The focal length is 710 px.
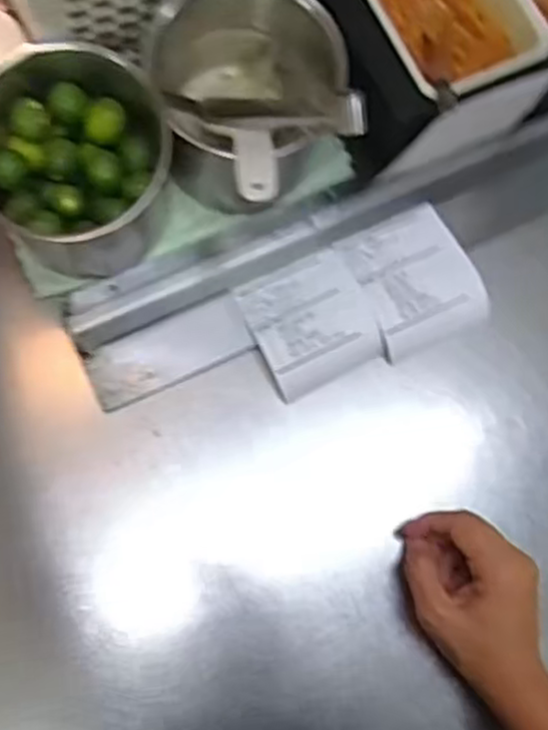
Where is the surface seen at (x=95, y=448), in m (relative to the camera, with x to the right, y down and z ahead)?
(-0.120, 0.056, 0.468)

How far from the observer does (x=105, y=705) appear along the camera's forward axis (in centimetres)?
43.6

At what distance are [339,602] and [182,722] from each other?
131mm

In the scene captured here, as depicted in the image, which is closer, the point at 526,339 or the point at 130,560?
the point at 130,560

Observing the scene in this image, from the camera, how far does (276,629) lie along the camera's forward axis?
0.453 m

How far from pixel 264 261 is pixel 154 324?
8.7 cm

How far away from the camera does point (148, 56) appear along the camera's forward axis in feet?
1.473

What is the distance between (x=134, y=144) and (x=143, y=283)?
8.8 centimetres

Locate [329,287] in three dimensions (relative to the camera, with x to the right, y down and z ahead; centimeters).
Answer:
(3.7, -5.0, 49.1)

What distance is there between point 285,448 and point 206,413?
61mm

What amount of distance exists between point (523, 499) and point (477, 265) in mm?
164

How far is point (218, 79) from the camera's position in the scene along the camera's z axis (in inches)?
19.92

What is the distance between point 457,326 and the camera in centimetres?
50.3

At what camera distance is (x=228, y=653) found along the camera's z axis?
45.1cm

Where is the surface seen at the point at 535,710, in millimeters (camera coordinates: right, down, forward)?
(152, 200, 393)

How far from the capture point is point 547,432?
501 mm

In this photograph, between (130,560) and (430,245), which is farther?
(430,245)

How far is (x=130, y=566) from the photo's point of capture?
461 millimetres

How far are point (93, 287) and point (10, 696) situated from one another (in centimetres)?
27.6

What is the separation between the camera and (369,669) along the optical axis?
1.458 feet
